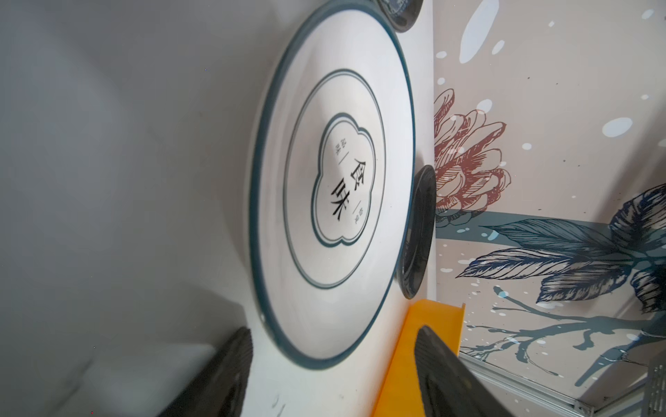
Is the gap between the fingertips and the top plate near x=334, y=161 smaller than 6.1 centimeters? Return a boolean.
=> False
